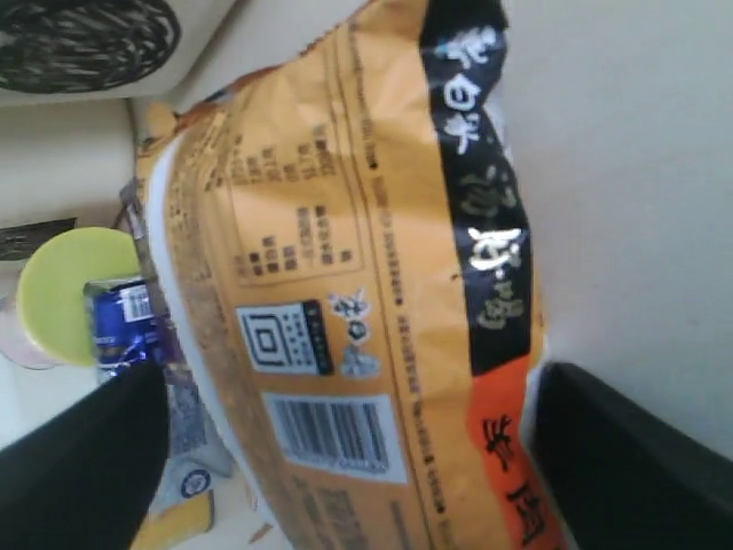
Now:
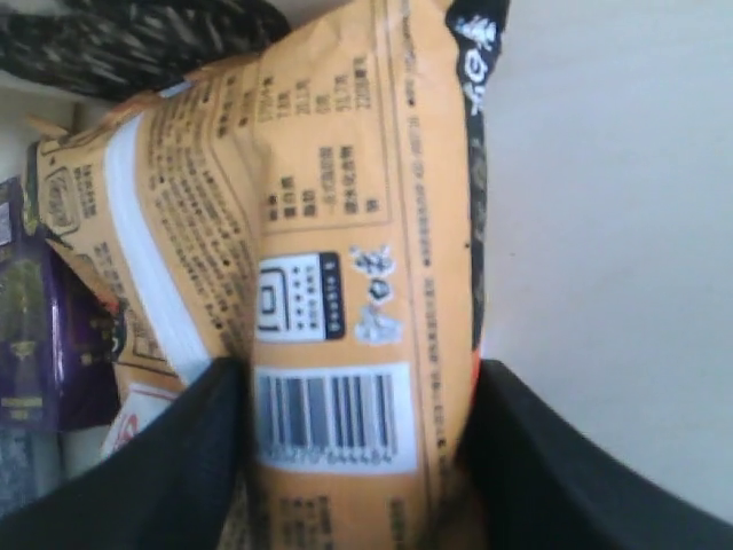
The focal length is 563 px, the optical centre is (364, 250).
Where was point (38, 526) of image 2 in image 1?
on the gripper
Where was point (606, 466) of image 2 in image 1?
on the gripper
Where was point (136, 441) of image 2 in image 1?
on the gripper
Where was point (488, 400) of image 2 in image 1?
on the gripper
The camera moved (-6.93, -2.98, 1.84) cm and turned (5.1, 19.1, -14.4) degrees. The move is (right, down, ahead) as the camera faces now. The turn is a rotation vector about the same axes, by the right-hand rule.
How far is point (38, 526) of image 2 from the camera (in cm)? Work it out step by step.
Match in image 1: it moves with the camera, so can't triangulate
Depth by eye ≈ 6.1 cm
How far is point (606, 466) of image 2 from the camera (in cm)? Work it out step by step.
Match in image 1: it moves with the camera, so can't triangulate
Depth by eye ≈ 7.9 cm
